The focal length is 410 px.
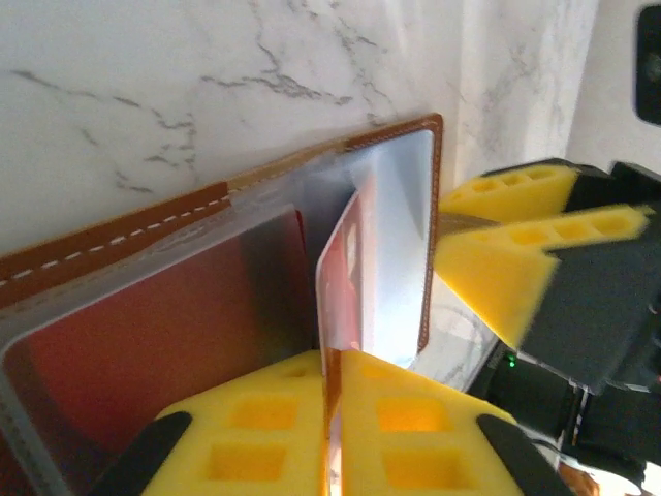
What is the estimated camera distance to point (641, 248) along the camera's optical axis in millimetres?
111

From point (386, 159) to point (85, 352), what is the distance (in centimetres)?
8.8

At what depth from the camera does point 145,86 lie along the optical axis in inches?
2.47

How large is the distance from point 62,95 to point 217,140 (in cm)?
2.7

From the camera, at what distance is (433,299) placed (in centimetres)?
20.0

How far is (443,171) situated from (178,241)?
0.439 ft

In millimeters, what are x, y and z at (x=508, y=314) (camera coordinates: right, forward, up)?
(58, 130, -22)

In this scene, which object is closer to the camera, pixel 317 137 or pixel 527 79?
pixel 317 137

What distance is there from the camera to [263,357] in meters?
0.084

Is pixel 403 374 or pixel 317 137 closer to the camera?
pixel 403 374

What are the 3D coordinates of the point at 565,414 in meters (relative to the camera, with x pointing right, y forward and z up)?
(0.200, 0.338, -0.143)

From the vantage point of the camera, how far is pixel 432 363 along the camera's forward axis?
22.6 centimetres

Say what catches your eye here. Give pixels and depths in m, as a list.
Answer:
- red card [346,258]: 0.099 m
- open card holder [124,242]: 0.062 m

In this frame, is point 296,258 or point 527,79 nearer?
point 296,258

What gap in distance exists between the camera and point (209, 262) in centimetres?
7.0

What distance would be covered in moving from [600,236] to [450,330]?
5.20 inches

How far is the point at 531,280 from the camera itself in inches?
4.75

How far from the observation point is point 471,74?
17.5 cm
